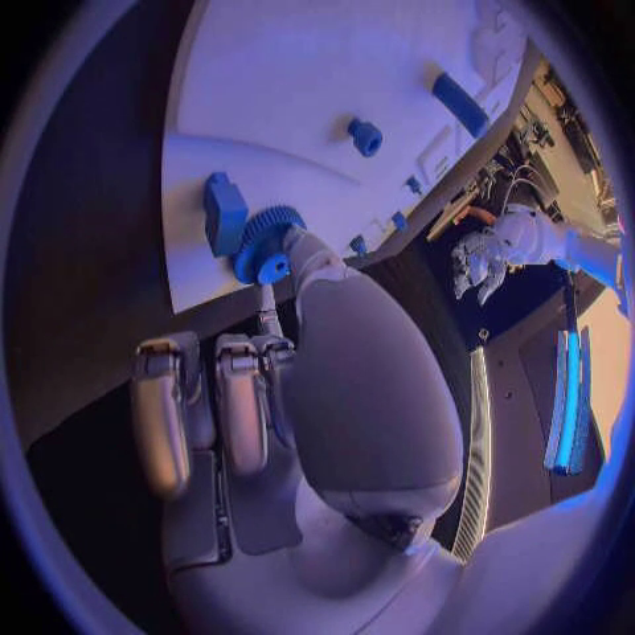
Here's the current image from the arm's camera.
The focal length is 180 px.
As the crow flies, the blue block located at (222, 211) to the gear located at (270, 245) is 5.9 cm.
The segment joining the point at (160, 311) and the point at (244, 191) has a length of 10.3 cm.
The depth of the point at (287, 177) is 9.3 cm.
